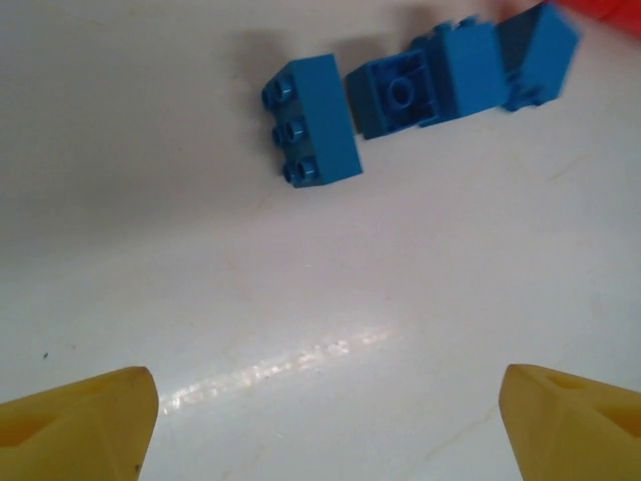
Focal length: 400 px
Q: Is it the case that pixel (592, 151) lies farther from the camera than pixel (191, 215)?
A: Yes.
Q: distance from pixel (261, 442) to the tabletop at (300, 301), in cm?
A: 7.0 centimeters.
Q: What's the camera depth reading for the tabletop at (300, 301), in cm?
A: 18.8 centimeters.
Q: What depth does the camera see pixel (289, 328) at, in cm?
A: 18.7 centimeters.
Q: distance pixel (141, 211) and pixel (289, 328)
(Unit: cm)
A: 8.3 centimeters.
